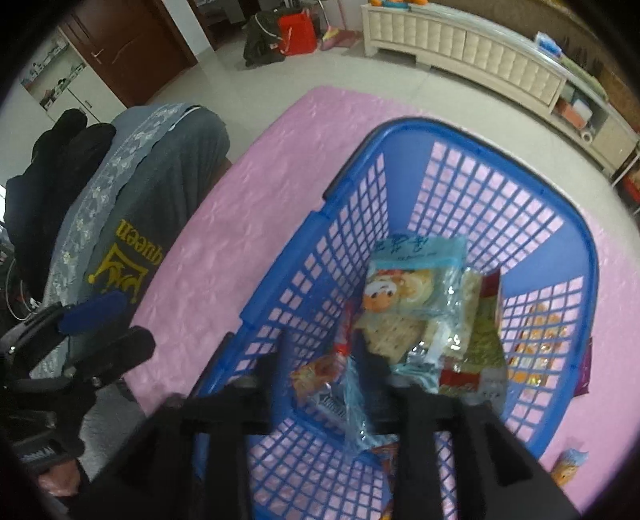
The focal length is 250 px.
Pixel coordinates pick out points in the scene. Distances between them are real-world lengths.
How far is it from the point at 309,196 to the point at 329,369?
0.19 meters

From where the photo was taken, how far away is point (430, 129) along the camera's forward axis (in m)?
0.13

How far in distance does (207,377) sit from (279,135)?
33.3 centimetres

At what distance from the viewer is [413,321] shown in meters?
0.20

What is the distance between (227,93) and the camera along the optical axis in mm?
1179

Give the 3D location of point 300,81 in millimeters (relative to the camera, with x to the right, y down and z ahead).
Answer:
(-114, -1059, 1061)

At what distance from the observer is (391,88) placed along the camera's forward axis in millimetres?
925

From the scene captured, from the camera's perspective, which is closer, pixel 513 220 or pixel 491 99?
pixel 513 220

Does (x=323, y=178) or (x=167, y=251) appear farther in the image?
(x=167, y=251)

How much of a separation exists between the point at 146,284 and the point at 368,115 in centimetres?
60.7

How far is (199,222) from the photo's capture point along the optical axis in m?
0.29

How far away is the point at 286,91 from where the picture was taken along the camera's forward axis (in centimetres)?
105.2

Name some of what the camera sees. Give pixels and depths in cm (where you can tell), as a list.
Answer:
- small orange packet [567,466]
- purple packet [585,367]
- basket [459,135]: 12.1 cm
- crinkled blue packet [355,404]: 16.0 cm

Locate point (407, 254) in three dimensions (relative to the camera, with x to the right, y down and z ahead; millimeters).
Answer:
(69, -14, 186)

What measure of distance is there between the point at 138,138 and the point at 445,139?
0.70 m

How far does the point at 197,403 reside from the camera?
0.07m

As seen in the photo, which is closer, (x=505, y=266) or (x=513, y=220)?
(x=513, y=220)

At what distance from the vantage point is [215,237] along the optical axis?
28.2cm
